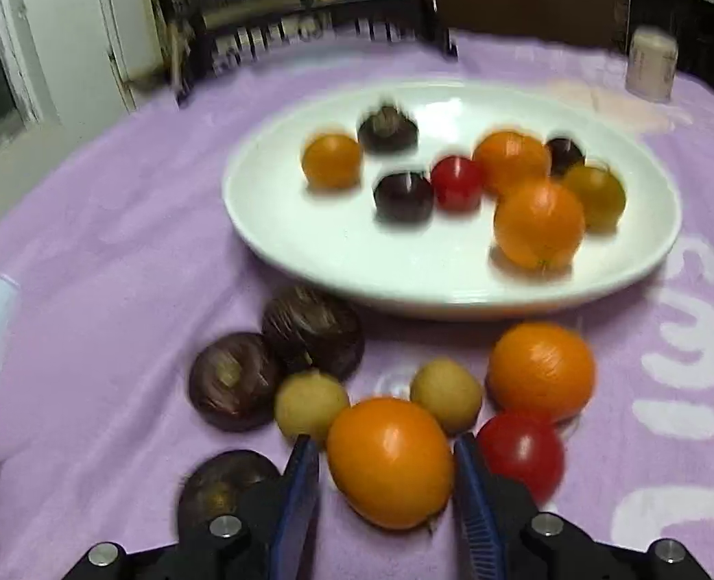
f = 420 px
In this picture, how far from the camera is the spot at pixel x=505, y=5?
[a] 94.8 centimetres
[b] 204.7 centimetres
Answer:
[a]
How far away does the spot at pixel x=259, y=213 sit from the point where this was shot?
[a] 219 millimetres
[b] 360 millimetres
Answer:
[a]
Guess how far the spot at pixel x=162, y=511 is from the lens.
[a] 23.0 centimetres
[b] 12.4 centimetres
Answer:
[b]
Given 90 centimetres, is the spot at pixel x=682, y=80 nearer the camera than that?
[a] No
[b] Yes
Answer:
[b]
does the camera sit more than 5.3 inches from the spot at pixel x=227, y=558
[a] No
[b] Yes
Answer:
[a]
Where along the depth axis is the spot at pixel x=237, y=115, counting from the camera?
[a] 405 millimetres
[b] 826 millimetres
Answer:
[a]
